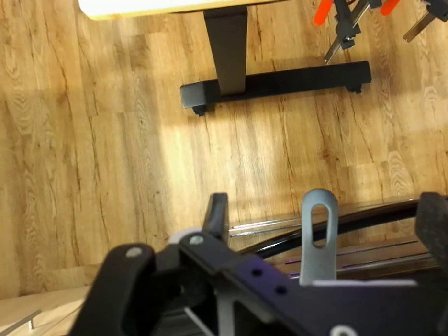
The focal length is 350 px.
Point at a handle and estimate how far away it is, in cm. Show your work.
Pixel: (318, 264)
Endpoints: (301, 236), (337, 237)
Span in pixels = √((337 - 301)² + (237 - 236)²) = 36 px
Real span ≈ 2.7 cm
Depth = focal length × real span / span in pixels = 350 × 2.7 / 36 = 26.3 cm
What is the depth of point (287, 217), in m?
1.270
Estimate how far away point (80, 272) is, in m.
1.216
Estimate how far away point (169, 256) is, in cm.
11.4
